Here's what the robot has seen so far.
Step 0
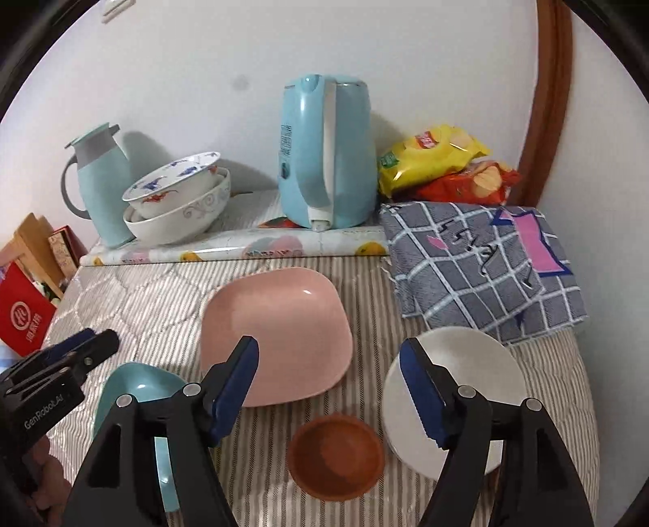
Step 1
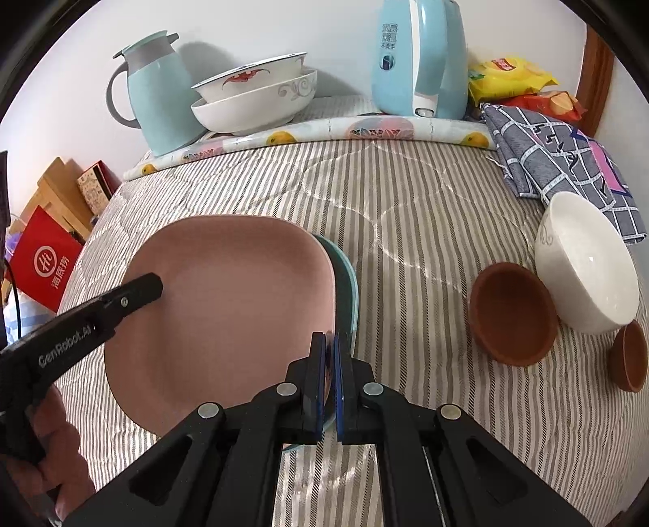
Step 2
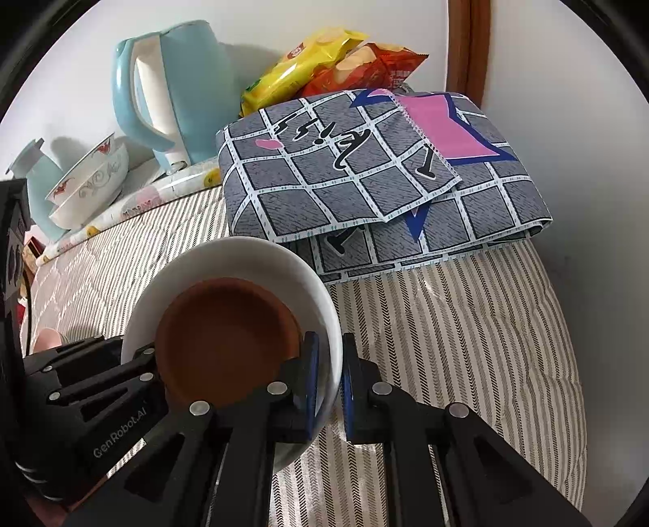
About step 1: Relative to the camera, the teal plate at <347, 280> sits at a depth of 15.4 centimeters.
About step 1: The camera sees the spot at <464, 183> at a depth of 22.4 centimeters.
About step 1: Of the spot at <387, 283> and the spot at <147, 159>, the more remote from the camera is the spot at <147, 159>.
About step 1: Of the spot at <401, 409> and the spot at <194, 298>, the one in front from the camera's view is the spot at <401, 409>.
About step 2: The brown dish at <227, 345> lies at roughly 12.1 centimeters from the camera.
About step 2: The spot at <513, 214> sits 14.7 centimeters from the camera.
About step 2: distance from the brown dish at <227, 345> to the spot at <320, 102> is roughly 20.7 centimeters
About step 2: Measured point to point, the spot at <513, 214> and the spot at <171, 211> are 34.2 centimeters apart.
